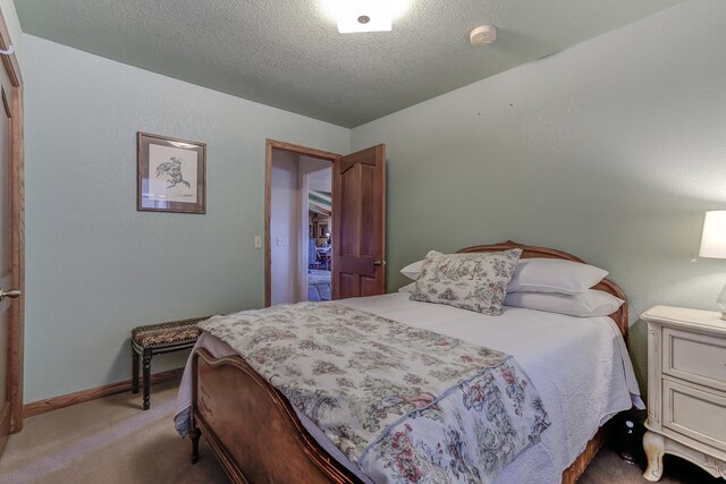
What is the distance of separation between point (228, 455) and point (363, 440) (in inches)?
37.5

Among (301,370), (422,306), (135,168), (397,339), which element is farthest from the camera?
(135,168)

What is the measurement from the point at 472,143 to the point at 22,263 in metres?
3.20

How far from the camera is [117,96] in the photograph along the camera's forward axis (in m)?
2.39

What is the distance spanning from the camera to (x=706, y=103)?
172 cm

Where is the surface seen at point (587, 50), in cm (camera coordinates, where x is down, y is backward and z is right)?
(-124, -211, 145)

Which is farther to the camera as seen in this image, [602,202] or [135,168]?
[135,168]

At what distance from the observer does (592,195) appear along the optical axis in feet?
6.89

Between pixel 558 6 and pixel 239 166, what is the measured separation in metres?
2.58

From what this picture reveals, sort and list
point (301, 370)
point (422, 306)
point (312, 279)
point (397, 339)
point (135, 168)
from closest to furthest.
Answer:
1. point (301, 370)
2. point (397, 339)
3. point (422, 306)
4. point (135, 168)
5. point (312, 279)

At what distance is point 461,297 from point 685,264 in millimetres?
1189

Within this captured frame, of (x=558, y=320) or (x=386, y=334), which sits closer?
(x=386, y=334)

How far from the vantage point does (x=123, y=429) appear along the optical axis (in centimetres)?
197

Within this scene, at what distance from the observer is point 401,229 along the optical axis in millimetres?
3322

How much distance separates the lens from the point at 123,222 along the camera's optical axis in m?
2.42

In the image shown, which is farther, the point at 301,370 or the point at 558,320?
the point at 558,320

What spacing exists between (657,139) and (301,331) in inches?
87.7

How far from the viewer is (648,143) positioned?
1896mm

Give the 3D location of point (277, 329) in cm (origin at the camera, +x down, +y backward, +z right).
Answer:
(39, -144, -38)

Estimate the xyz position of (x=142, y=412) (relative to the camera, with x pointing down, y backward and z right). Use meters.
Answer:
(1.13, -2.17, -1.46)

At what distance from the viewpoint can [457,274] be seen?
2.07 m

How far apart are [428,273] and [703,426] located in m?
1.46

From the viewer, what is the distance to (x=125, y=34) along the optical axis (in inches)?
81.0
